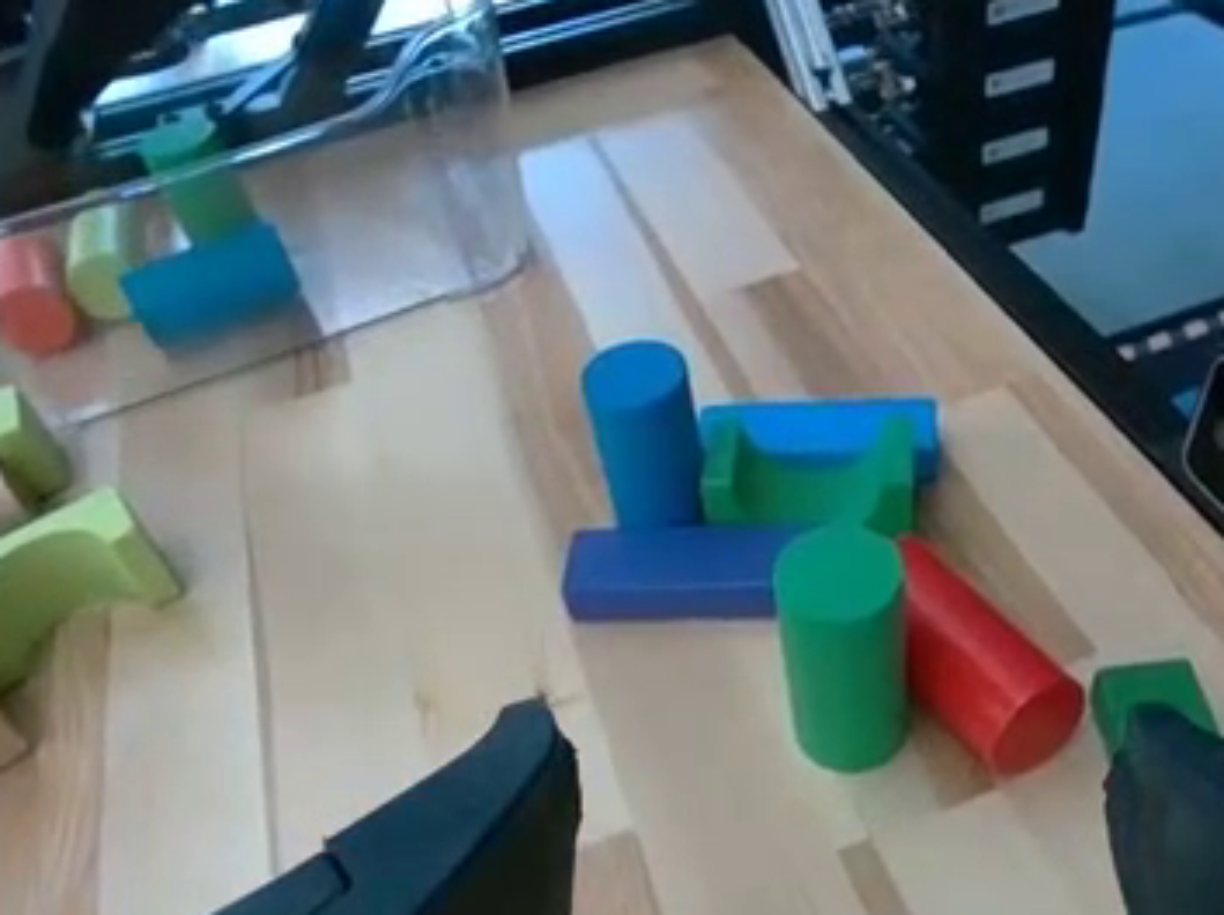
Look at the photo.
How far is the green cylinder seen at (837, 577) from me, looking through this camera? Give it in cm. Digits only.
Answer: 24.8
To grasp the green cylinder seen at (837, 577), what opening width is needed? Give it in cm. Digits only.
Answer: 2.6
